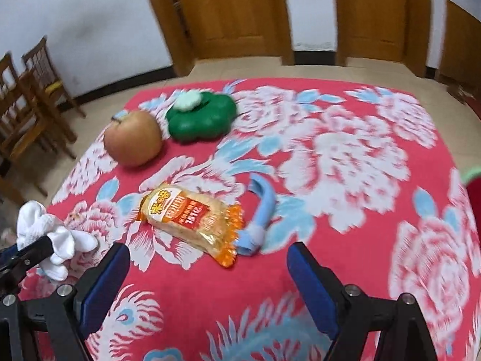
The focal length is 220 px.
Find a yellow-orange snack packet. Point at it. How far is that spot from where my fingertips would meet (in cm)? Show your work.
Where the fingertips would meet: pixel (209, 245), depth ≈ 12.9 cm
Yellow-orange snack packet: pixel (199, 219), depth ≈ 17.5 cm
Ahead = object depth - fingertip depth = 17.5 - 12.9 = 4.6 cm
Right of the fingertips ≈ -0.7 cm
Down from the fingertips ≈ -0.9 cm
Total distance = sqrt(ahead^2 + right^2 + down^2) = sqrt(4.6^2 + (-0.7)^2 + (-0.9)^2) = 4.7 cm
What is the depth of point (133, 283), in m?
0.17
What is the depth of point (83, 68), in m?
1.74
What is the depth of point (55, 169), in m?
1.42
